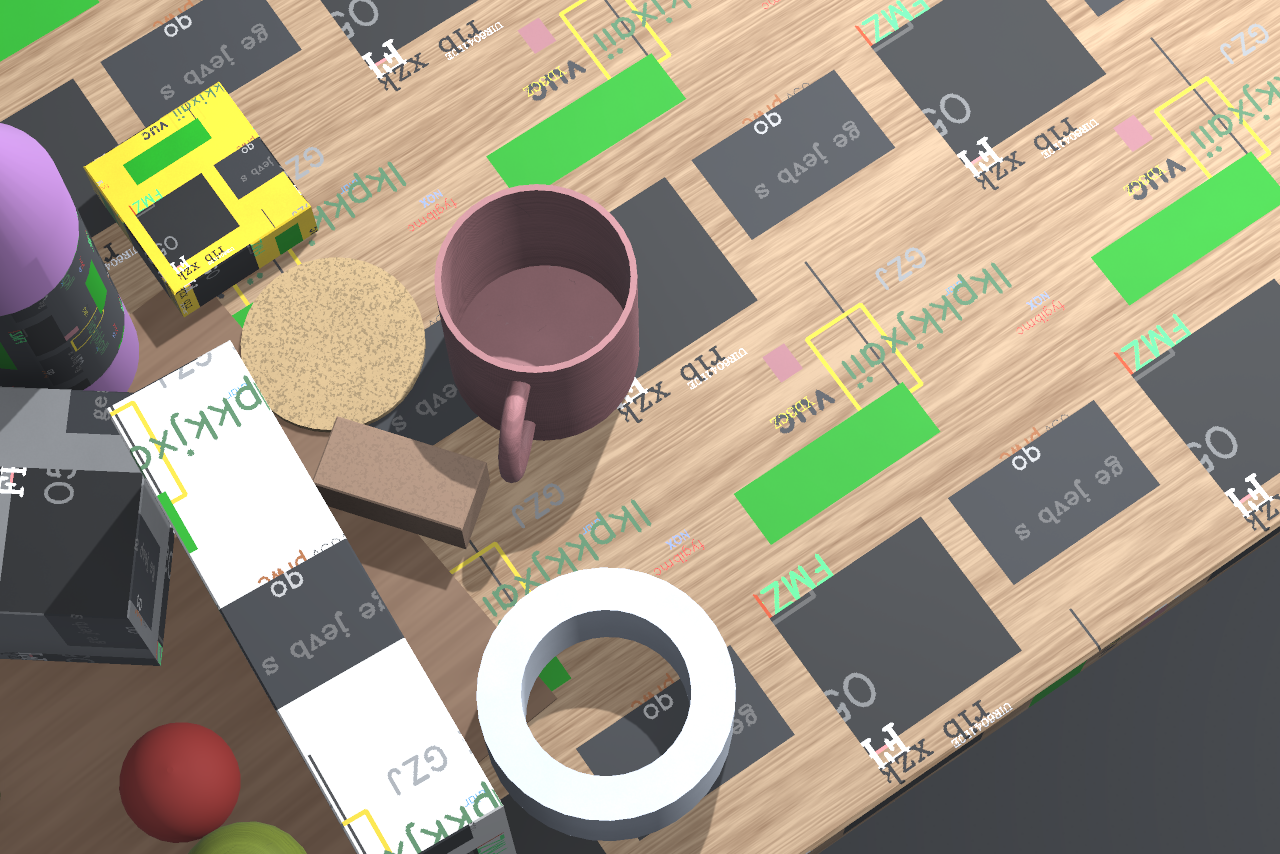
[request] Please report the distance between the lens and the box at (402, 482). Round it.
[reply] Its depth is about 4 feet.
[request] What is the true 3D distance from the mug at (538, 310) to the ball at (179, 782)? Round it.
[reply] I'd say 1 foot.
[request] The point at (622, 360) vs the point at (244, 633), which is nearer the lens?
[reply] The point at (244, 633).
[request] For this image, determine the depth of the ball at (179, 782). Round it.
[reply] 4 feet, roughly.
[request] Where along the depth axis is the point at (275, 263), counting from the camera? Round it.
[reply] About 5 feet.
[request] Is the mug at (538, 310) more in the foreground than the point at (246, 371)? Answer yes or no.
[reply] no
